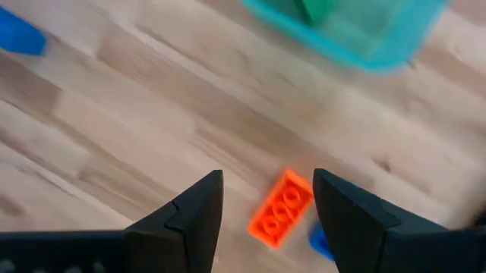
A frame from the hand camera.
Assess: is the red block near (281, 208) too wide for a finger spread of 0.019 m?
=> Yes.
Which way sideways should the green bin near (357, 27) move so that it sits halfway across the photo horizontally?
=> left
Horizontal position check: is the green bin near (357, 27) right or left of the red block near (281, 208) in the image?
=> right
Vertically in the frame, which direction is the green bin near (357, 27) from the red block near (281, 208): down or up?
=> up
